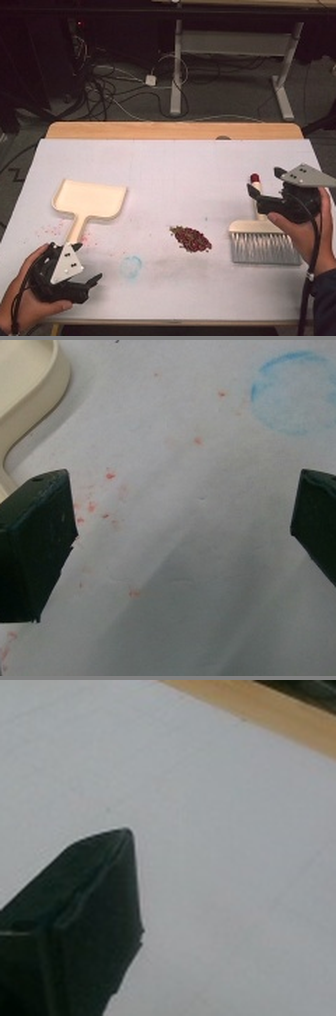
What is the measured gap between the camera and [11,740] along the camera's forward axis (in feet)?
1.282

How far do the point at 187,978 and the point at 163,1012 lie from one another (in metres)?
0.021

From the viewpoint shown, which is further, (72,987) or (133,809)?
(133,809)

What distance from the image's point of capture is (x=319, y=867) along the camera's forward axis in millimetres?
307

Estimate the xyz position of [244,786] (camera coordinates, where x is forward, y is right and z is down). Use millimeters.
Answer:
(361, 52, -42)

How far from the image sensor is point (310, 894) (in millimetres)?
291

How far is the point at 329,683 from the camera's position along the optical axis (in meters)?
1.847

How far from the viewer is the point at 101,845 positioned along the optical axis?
93 millimetres

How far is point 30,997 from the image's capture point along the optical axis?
0.070 metres

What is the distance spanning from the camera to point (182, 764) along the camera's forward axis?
1.236ft

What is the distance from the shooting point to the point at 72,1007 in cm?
7.4

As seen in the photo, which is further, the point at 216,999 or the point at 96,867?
the point at 216,999

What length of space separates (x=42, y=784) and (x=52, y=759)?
0.088 ft

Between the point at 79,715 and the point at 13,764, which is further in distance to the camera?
the point at 79,715

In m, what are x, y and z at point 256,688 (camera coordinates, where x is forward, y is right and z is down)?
(0.500, 0.084, -0.152)

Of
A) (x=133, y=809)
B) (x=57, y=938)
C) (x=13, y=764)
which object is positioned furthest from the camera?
(x=13, y=764)

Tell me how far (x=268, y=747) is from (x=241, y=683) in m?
0.137

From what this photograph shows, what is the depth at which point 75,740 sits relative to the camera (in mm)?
394

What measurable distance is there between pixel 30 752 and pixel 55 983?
329 millimetres

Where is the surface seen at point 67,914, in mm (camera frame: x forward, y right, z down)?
(74, -13, 9)

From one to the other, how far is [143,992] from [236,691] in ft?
1.091

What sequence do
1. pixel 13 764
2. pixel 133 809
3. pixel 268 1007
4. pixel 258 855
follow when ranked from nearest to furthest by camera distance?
pixel 268 1007 → pixel 258 855 → pixel 133 809 → pixel 13 764
